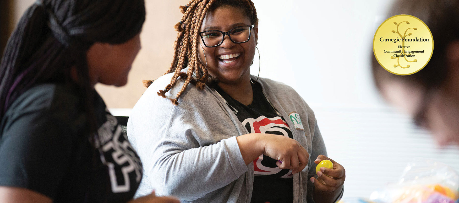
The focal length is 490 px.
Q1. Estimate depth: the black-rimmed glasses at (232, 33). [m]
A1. 1.221 m.

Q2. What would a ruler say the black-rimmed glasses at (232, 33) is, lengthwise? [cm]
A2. Approximately 12.6 cm.

